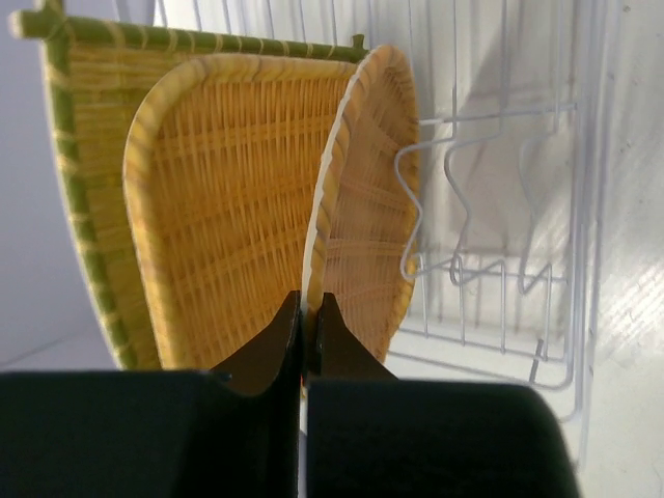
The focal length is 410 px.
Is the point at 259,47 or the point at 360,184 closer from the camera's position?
the point at 360,184

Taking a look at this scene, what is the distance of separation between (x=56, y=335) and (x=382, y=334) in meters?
0.530

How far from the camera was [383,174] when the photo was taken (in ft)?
0.697

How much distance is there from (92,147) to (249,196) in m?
0.077

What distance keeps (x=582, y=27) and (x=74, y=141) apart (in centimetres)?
27.9

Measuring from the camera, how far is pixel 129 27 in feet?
0.560

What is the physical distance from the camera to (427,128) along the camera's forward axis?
307 millimetres

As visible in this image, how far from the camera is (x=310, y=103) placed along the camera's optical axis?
0.238 m

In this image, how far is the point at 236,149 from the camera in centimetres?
20.9

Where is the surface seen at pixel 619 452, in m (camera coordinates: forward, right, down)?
(0.304, 0.219, 0.152)

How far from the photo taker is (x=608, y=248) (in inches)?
10.48

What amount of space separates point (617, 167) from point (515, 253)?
8.5 centimetres

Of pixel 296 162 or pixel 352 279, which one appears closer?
pixel 352 279

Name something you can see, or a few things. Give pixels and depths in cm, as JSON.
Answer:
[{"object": "square yellow bamboo plate", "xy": [78, 156], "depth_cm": 16.4}, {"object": "round orange woven plate", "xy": [368, 208], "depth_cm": 20.3}, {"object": "rounded-square orange woven plate", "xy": [218, 208], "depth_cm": 20.5}, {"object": "rack", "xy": [488, 270], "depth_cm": 31.5}]

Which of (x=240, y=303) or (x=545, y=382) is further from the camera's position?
(x=545, y=382)

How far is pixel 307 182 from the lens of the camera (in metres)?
0.249

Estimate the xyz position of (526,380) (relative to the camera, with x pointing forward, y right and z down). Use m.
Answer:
(0.327, 0.159, 0.104)

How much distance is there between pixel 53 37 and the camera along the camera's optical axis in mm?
143
